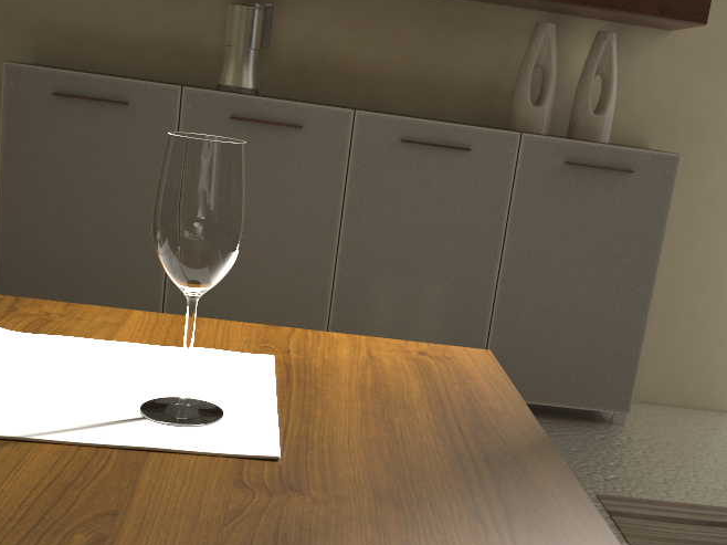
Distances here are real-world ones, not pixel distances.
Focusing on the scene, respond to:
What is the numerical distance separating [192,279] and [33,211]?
2.76 metres

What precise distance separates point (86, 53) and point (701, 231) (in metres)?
2.42

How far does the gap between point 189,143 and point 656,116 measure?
10.8 feet

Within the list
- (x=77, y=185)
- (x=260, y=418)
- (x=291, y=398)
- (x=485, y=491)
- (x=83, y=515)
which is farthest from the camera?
(x=77, y=185)

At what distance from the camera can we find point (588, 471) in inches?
122

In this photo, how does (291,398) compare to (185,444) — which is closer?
(185,444)

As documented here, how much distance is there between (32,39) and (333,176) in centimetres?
121

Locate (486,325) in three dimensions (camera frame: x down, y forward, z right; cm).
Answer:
(19, 352, 44)

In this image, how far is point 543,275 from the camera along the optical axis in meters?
3.49

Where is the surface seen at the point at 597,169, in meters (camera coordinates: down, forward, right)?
(-0.36, 3.43, 0.82)

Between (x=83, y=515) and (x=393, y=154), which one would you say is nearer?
(x=83, y=515)

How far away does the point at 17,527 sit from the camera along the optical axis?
0.60m

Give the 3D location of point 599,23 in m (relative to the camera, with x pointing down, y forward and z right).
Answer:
(-0.93, 3.68, 0.88)

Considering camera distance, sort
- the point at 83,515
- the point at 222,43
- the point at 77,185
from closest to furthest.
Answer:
1. the point at 83,515
2. the point at 77,185
3. the point at 222,43

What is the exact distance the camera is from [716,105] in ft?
12.3

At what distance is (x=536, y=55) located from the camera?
11.4 feet

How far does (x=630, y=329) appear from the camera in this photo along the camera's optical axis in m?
3.55

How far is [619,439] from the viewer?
3460mm

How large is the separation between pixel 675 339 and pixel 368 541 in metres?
3.52

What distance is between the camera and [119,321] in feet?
3.65

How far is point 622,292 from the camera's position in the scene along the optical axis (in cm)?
352

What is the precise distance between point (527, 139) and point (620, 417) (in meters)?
1.10

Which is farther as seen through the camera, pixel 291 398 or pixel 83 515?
pixel 291 398
